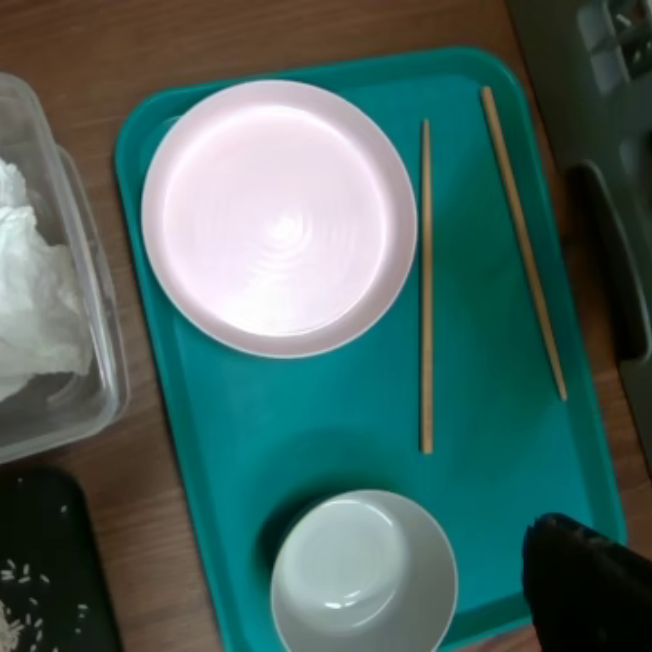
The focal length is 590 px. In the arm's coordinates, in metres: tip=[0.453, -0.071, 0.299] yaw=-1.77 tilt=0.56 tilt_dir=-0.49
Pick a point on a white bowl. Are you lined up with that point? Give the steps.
White bowl: pixel (366, 569)
Spot straight below the gripper: (161, 413)
Gap right in the image: about 0.141 m
Gap up in the image: about -0.106 m
Image right, in the arm's axes = (cos(yaw), sin(yaw)) = (cos(-1.77), sin(-1.77)) = (-0.198, -0.980)
Image up, in the arm's axes = (-sin(yaw), cos(yaw)) = (0.980, -0.198)
Move = gap right * image right + gap up * image up = 0.141 * (-0.198, -0.980) + (-0.106) * (0.980, -0.198) = (-0.132, -0.117) m
New position = tip + move = (0.453, -0.071) + (-0.132, -0.117) = (0.321, -0.188) m
Length of the move = sqrt((-0.132)^2 + (-0.117)^2) = 0.176 m
Lined up (within 0.02 m)? 0.176 >= 0.02, so no
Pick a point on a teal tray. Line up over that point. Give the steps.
Teal tray: pixel (294, 428)
Spot straight below the gripper: (161, 413)
Gap right in the image: about 0.090 m
Gap up in the image: about -0.010 m
Image right, in the arm's axes = (cos(yaw), sin(yaw)) = (cos(-1.77), sin(-1.77)) = (-0.198, -0.980)
Image up, in the arm's axes = (-sin(yaw), cos(yaw)) = (0.980, -0.198)
Move = gap right * image right + gap up * image up = 0.090 * (-0.198, -0.980) + (-0.010) * (0.980, -0.198) = (-0.028, -0.086) m
New position = tip + move = (0.453, -0.071) + (-0.028, -0.086) = (0.425, -0.157) m
Length of the move = sqrt((-0.028)^2 + (-0.086)^2) = 0.090 m
Lined up already (within 0.02 m)? 0.090 >= 0.02, so no
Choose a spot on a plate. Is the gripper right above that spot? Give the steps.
Plate: pixel (278, 189)
Spot straight below the gripper: (161, 413)
Gap right in the image: about 0.076 m
Gap up in the image: about 0.154 m
Image right, in the arm's axes = (cos(yaw), sin(yaw)) = (cos(-1.77), sin(-1.77)) = (-0.198, -0.980)
Image up, in the arm's axes = (-sin(yaw), cos(yaw)) = (0.980, -0.198)
Move = gap right * image right + gap up * image up = 0.076 * (-0.198, -0.980) + 0.154 * (0.980, -0.198) = (0.136, -0.105) m
New position = tip + move = (0.453, -0.071) + (0.136, -0.105) = (0.589, -0.176) m
Length of the move = sqrt(0.136^2 + (-0.105)^2) = 0.172 m
Lined up (within 0.02 m)? 0.172 >= 0.02, so no
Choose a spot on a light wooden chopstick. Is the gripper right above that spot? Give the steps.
Light wooden chopstick: pixel (488, 93)
Spot straight below the gripper: (161, 413)
Gap right in the image: about 0.237 m
Gap up in the image: about 0.240 m
Image right, in the arm's axes = (cos(yaw), sin(yaw)) = (cos(-1.77), sin(-1.77)) = (-0.198, -0.980)
Image up, in the arm's axes = (-sin(yaw), cos(yaw)) = (0.980, -0.198)
Move = gap right * image right + gap up * image up = 0.237 * (-0.198, -0.980) + 0.240 * (0.980, -0.198) = (0.188, -0.280) m
New position = tip + move = (0.453, -0.071) + (0.188, -0.280) = (0.641, -0.351) m
Length of the move = sqrt(0.188^2 + (-0.280)^2) = 0.337 m
Lined up (within 0.02 m)? 0.337 >= 0.02, so no
